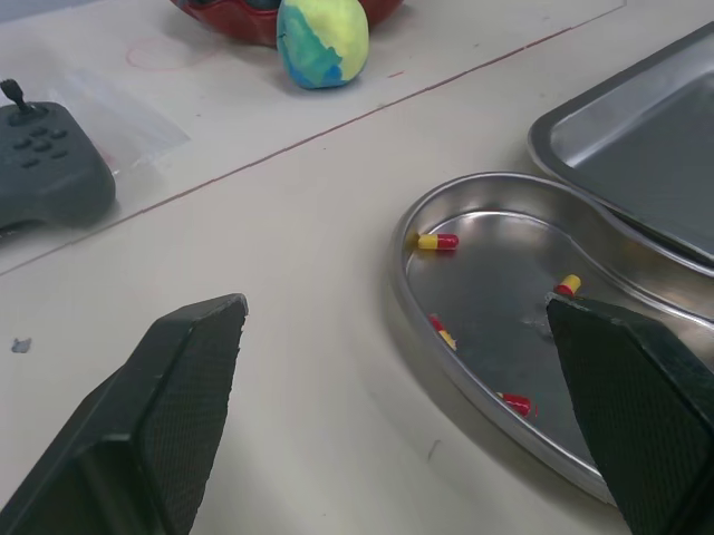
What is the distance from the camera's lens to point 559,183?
21.5cm

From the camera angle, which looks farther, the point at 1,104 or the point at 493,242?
the point at 1,104

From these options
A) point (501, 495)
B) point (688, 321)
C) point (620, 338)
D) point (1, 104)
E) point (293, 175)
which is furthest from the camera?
point (1, 104)

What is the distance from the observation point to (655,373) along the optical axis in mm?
65

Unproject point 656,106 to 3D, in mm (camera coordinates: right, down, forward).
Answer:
(206, -113, 300)

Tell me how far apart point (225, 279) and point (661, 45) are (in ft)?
1.30

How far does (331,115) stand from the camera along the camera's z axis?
11.95 inches

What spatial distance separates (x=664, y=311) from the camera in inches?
7.41

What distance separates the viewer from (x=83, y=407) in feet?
0.20

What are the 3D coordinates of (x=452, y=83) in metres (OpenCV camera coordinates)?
(0.070, -0.140, 0.329)

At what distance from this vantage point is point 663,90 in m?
0.30

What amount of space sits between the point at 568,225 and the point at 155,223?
214mm

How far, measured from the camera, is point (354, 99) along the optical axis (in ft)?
1.04

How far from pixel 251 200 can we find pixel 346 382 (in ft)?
0.41

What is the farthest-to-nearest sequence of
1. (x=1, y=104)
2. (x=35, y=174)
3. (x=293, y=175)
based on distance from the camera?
1. (x=1, y=104)
2. (x=293, y=175)
3. (x=35, y=174)

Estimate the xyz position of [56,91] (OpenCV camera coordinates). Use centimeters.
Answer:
(-24.3, -14.3, 34.8)

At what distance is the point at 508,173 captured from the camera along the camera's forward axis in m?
0.22

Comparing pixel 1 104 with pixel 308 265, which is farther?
pixel 1 104

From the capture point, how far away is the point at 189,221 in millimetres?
235

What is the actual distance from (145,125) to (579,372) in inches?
12.46

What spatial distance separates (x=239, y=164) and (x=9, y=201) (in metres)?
0.12

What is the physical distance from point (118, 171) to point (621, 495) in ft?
0.96

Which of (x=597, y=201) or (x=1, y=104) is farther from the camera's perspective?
(x=1, y=104)
